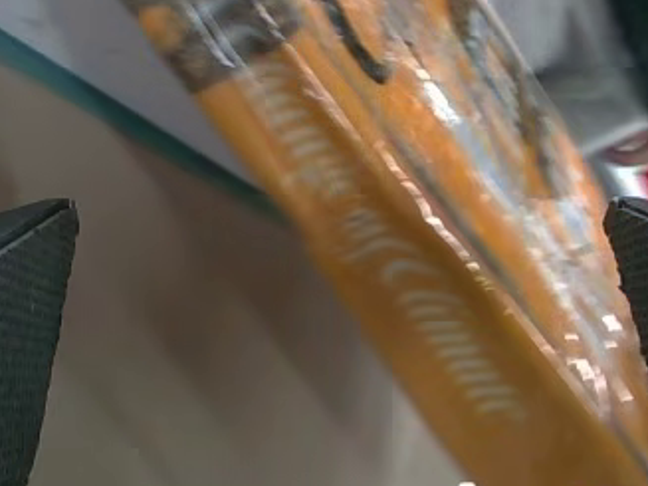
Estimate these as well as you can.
distance the surface at (421, 340) to the surface at (395, 231) ... 1.9 centimetres
the surface at (232, 395) camera distance ... 15.1 centimetres
nearest to cam (the surface at (395, 231)|the surface at (553, 223)) ... The surface at (395, 231)
lens-to-surface at (143, 171) distance ... 14.9 centimetres
the surface at (335, 473) distance from viewpoint ... 17.8 centimetres
direct distance the surface at (143, 171)–the surface at (553, 223) ... 9.0 centimetres
depth of the surface at (395, 475) ... 20.5 centimetres
